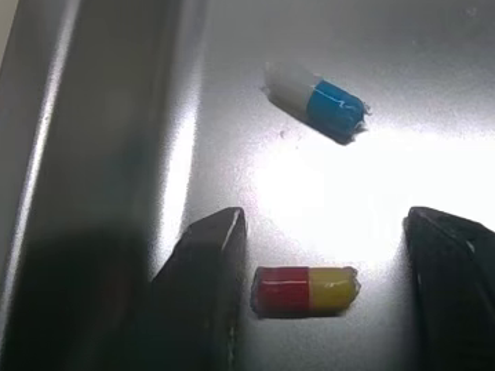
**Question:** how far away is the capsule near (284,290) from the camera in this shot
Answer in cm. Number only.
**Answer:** 9.6

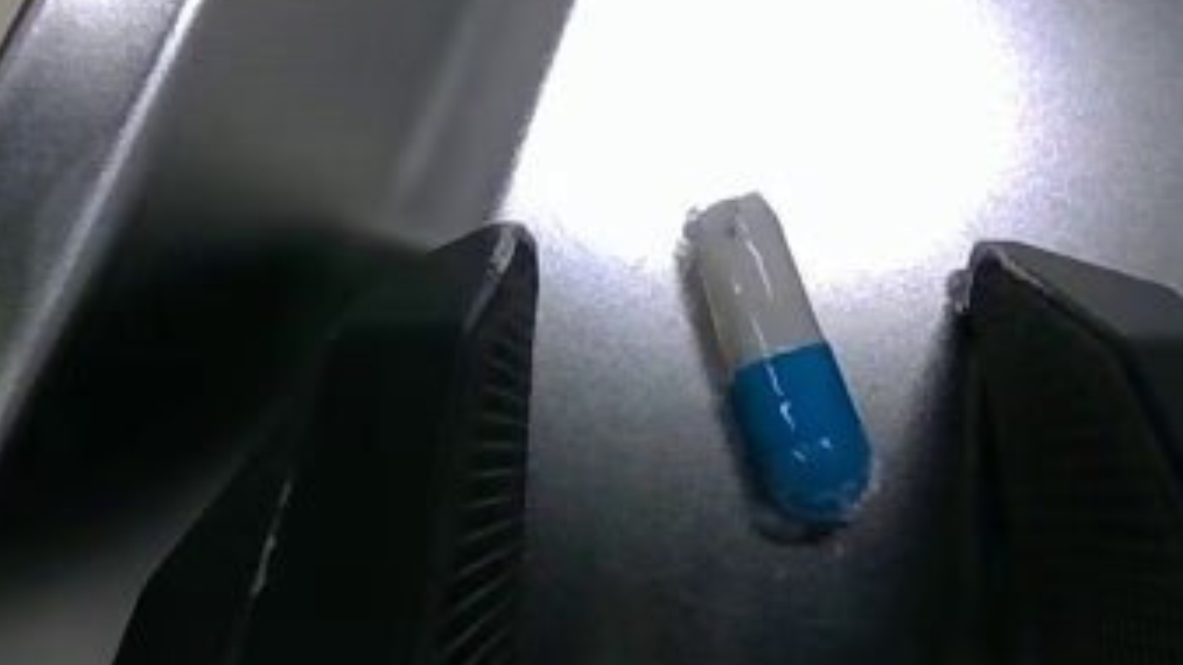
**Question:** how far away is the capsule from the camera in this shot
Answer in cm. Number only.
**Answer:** 9.9

